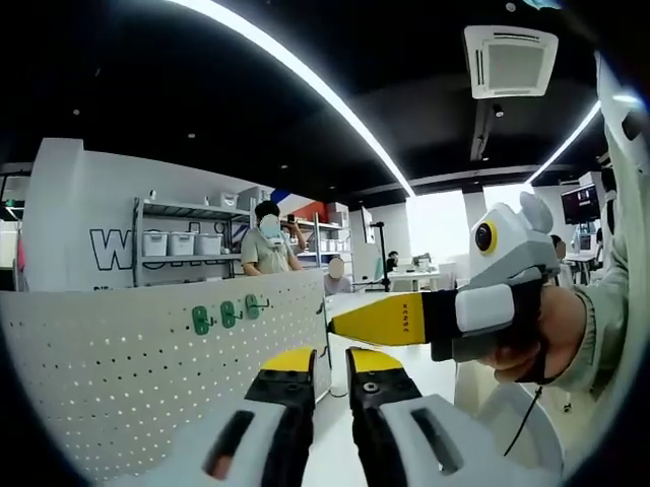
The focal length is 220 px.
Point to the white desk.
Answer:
(335,457)

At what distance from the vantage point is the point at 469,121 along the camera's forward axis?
2398 millimetres

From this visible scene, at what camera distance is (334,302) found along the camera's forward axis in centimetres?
179.8

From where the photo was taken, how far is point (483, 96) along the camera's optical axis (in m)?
1.27

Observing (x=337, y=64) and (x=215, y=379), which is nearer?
(x=215, y=379)

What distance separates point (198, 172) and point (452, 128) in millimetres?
4035

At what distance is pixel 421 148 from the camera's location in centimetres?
349.9

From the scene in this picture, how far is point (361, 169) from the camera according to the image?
14.498 ft

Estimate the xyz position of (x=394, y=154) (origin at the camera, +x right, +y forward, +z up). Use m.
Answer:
(1.289, 3.782, 1.819)

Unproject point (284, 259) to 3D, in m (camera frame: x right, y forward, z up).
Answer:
(-0.375, 1.829, -0.097)

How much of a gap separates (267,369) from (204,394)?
0.29 meters

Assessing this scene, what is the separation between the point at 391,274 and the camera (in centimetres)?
376.6

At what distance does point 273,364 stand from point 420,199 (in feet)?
20.86

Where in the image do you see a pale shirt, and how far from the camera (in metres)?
[266, 249], 1.681 metres

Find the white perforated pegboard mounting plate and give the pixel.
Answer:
(122, 365)

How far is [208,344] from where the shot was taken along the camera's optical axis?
26.7 cm

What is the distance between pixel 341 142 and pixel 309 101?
1176mm

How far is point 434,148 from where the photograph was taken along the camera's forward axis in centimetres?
346.7

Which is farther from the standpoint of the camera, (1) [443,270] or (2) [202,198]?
(1) [443,270]
